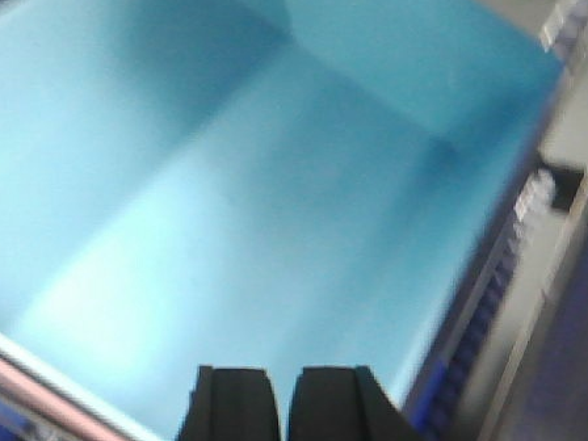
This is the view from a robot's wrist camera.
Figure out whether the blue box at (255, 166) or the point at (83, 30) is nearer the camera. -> The closer one is the point at (83, 30).
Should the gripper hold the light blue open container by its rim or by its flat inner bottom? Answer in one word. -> Rim
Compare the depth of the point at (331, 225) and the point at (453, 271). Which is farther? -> The point at (331, 225) is further away.
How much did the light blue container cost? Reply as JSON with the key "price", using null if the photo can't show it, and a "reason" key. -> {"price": null, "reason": "The photo does not show what the container cost."}
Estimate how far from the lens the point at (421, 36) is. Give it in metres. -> Close to 0.410 m.
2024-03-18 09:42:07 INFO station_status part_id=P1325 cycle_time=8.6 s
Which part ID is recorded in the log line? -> The recorded part ID is P1325.
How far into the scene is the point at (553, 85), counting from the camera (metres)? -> Estimated at 0.388 m.
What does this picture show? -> A blurry close-up looks into an empty light blue open container, with two dark gripper fingertips at the bottom edge and some dark and metallic-looking things off to the right.
